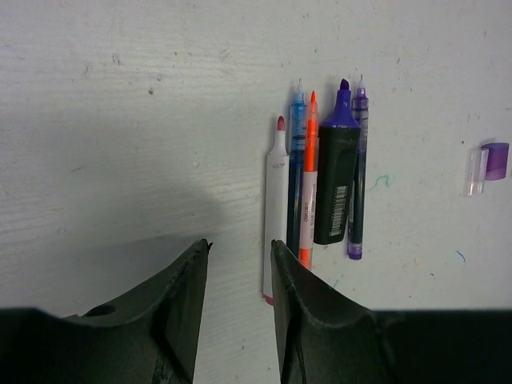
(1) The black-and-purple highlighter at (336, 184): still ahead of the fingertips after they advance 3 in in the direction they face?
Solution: No.
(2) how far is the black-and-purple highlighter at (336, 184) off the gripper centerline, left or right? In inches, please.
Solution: Right 2 in.
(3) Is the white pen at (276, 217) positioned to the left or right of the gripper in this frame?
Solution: Right.
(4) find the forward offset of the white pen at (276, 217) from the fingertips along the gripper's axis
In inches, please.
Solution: Roughly 1 in.
